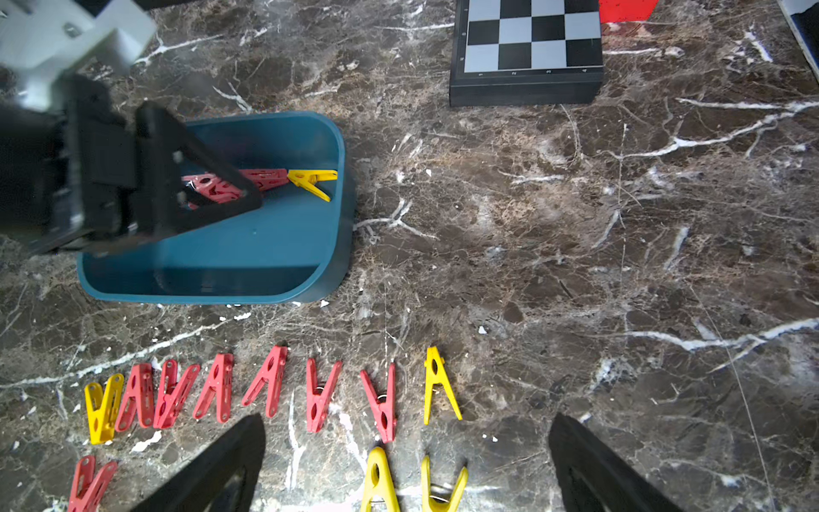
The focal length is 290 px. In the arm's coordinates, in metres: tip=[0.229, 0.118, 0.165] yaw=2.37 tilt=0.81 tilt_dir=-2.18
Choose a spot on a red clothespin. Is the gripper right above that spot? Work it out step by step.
Red clothespin: at (382, 408)
Spot straight below the gripper: (437, 391)
Error right in the image: about -0.044 m
Error up in the image: about -0.012 m
Image right, in the arm's axes = (cos(yaw), sin(yaw)) = (cos(2.37), sin(2.37)) = (-0.717, 0.697)
Image up, in the arm's axes = (-sin(yaw), cos(yaw)) = (-0.697, -0.717)
Move = error right * image right + error up * image up = -0.044 * (-0.717, 0.697) + (-0.012) * (-0.697, -0.717) = (0.040, -0.022) m
Goal = tip + move = (0.229, 0.118) + (0.040, -0.022) = (0.269, 0.096) m
Distance to move = sqrt(0.040^2 + (-0.022)^2) = 0.046 m
Lined up (within 0.02 m)? 0.046 >= 0.02, so no
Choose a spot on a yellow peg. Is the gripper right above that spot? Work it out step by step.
Yellow peg: at (379, 486)
Spot straight below the gripper: (437, 391)
Error right in the image: about -0.044 m
Error up in the image: about -0.062 m
Image right, in the arm's axes = (cos(yaw), sin(yaw)) = (cos(2.37), sin(2.37)) = (-0.717, 0.697)
Image up, in the arm's axes = (-sin(yaw), cos(yaw)) = (-0.697, -0.717)
Move = error right * image right + error up * image up = -0.044 * (-0.717, 0.697) + (-0.062) * (-0.697, -0.717) = (0.075, 0.014) m
Goal = tip + move = (0.229, 0.118) + (0.075, 0.014) = (0.304, 0.132) m
Distance to move = sqrt(0.075^2 + 0.014^2) = 0.076 m
Lined up (within 0.02 m)? 0.076 >= 0.02, so no
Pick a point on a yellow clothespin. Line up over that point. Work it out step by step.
Yellow clothespin: at (100, 404)
Spot straight below the gripper: (437, 391)
Error right in the image: about -0.333 m
Error up in the image: about -0.018 m
Image right, in the arm's axes = (cos(yaw), sin(yaw)) = (cos(2.37), sin(2.37)) = (-0.717, 0.697)
Image up, in the arm's axes = (-sin(yaw), cos(yaw)) = (-0.697, -0.717)
Move = error right * image right + error up * image up = -0.333 * (-0.717, 0.697) + (-0.018) * (-0.697, -0.717) = (0.251, -0.219) m
Goal = tip + move = (0.229, 0.118) + (0.251, -0.219) = (0.480, -0.101) m
Distance to move = sqrt(0.251^2 + (-0.219)^2) = 0.333 m
Lined up already (within 0.02 m)? 0.333 >= 0.02, so no
